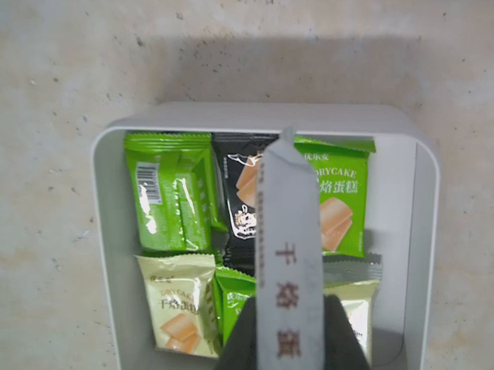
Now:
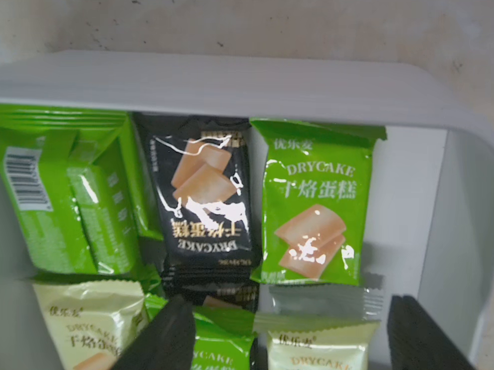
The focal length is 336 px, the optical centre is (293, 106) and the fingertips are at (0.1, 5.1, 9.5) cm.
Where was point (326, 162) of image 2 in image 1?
[337, 168]
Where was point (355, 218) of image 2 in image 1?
[358, 207]
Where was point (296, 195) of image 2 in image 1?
[318, 191]
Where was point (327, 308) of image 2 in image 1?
[342, 278]
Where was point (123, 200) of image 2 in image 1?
[205, 198]
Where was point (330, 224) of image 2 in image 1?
[342, 211]
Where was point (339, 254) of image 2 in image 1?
[348, 232]
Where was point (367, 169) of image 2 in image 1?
[364, 173]
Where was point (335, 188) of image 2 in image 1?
[344, 186]
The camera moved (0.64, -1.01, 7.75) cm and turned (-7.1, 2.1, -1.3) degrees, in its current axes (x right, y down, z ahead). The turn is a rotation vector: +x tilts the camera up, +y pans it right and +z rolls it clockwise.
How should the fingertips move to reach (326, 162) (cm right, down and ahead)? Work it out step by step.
Same point in image 1: (337, 168)
Lens distortion: small
Without the rotation = (337, 168) rotated by (7.1, -2.1, 1.3) degrees = (323, 126)
Shift in y = 126 - 162 = -36 px
Pixels from centre = 126 - 106 = 20 px
Depth = (focal length · move down - pixels from centre · move ahead) / shift = (336 · (-1.01) - 20 · 7.75) / (-36) = (-339.36 - 155) / (-36) = -494.36 / (-36) = 13.7 cm
Right of the camera ≈ 1.4 cm
Down from the camera ≈ 2.1 cm
Offset = (right, down, depth) - fingertips = (1.4, 2.1, 13.7) - (0.1, 5.1, 9.5) = (1.3, -3.0, 4.2) cm
If I closed now, would that point be between the fingertips? no
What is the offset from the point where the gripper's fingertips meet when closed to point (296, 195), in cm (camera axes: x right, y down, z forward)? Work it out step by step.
Same point in image 1: (318, 191)
Lens distortion: small
Without the rotation = (318, 191) rotated by (7.1, -2.1, 1.3) degrees = (304, 148)
Shift in y = 148 - 195 = -47 px
Pixels from centre = 148 - 106 = 42 px
Depth = (focal length · move down - pixels from centre · move ahead) / shift = (336 · (-1.01) - 42 · 7.75) / (-47) = (-339.36 - 325.5) / (-47) = -664.86 / (-47) = 14.1 cm
Right of the camera ≈ 0.1 cm
Down from the camera ≈ 3.5 cm
Offset = (right, down, depth) - fingertips = (0.1, 3.5, 14.1) - (0.1, 5.1, 9.5) = (0.0, -1.6, 4.6) cm
If I closed now, would that point be between the fingertips? no
